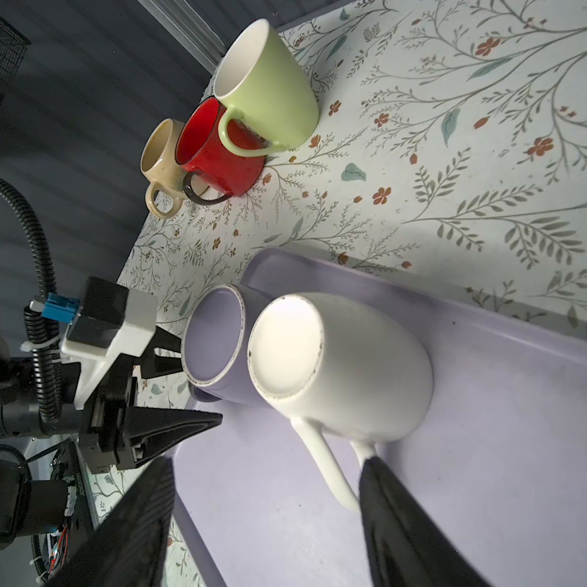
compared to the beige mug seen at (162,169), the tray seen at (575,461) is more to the right in this shot.
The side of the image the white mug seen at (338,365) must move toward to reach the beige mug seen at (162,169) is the left.
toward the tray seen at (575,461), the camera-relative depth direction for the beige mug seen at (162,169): closer
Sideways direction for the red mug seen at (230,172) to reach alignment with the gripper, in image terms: right.
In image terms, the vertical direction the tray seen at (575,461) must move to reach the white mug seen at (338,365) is up.
